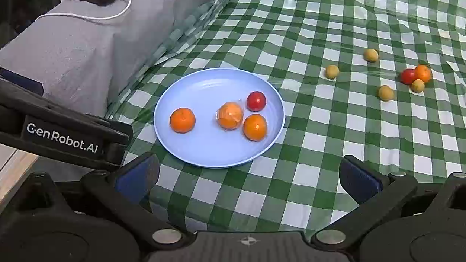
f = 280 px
To swap the small orange near (182, 120) and the red tomato near (256, 100), which way should someone at the camera slide the red tomato near (256, 100), right or left?
Left.
If the small orange near (182, 120) and the red tomato near (256, 100) were packed in a box in reverse order from how the photo shows them, which side would the red tomato near (256, 100) be on, left or right?
Left.
